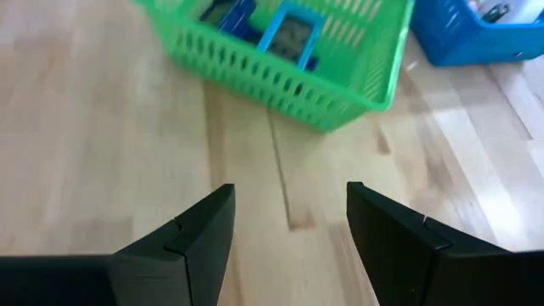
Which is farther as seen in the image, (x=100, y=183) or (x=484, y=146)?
(x=484, y=146)

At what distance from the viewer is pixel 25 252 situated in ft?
0.46

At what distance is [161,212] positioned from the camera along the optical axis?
16.2 cm

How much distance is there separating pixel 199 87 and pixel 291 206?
4.22 inches

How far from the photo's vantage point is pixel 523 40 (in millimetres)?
233

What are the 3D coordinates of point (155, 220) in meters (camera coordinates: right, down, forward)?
(-0.066, 0.041, 0.159)

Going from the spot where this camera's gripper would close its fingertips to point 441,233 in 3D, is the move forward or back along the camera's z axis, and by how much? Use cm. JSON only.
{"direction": "back", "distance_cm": 4.4}

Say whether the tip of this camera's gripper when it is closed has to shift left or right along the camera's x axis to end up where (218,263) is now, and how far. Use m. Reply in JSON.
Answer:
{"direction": "left", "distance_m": 0.026}

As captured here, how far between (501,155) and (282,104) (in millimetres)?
195

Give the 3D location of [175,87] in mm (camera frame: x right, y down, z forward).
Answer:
(-68, -45, 197)

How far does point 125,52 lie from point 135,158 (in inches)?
3.33

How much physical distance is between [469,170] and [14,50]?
1.122ft

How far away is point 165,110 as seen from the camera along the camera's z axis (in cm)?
18.8

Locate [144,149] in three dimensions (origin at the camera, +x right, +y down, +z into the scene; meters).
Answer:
(-0.080, -0.001, 0.175)

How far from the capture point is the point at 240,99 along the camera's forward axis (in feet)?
0.67

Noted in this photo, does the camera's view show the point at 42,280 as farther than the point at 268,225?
No

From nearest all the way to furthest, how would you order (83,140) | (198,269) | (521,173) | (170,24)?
(198,269), (170,24), (83,140), (521,173)

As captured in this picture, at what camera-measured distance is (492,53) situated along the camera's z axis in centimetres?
24.8

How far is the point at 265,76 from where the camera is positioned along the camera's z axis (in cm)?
16.3

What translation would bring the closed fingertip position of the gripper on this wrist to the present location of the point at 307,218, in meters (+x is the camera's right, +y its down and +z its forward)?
(0.013, 0.025, 0.068)

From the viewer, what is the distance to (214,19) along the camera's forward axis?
21.5 centimetres

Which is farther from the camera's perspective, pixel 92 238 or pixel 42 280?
pixel 92 238

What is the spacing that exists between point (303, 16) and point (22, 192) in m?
0.20

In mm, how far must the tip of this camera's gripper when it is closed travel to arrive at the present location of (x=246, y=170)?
78

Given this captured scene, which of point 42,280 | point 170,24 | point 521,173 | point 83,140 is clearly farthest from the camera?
point 521,173

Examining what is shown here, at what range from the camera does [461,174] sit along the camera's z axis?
0.707 feet

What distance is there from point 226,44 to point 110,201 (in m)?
0.11
